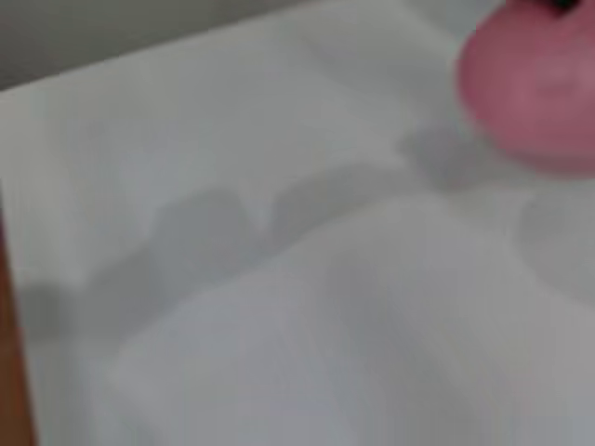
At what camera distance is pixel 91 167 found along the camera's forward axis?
59.1cm

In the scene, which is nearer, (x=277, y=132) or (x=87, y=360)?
(x=87, y=360)

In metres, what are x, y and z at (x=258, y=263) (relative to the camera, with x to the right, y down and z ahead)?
(-0.039, 0.034, 0.490)

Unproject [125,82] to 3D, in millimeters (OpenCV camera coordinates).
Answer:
(-217, -173, 691)

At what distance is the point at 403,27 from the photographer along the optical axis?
74.3 centimetres

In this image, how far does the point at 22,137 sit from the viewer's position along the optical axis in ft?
2.065

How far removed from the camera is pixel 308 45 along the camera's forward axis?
72.7 cm

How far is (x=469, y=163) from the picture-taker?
0.560 metres

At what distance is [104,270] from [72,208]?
0.309 ft

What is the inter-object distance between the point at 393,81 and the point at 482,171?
0.582 ft

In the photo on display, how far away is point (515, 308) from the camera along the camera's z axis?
44.1 cm

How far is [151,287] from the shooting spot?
479 millimetres

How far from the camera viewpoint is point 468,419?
383 mm

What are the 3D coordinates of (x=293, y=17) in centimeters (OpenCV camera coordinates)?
(-1.5, -28.7, 78.2)

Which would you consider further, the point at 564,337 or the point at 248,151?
the point at 248,151

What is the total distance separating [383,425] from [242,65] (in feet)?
1.587

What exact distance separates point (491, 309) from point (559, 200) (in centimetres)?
14.5

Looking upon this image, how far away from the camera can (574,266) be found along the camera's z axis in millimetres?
465

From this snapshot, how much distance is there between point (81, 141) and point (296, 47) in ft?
0.953

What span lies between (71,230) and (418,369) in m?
0.338
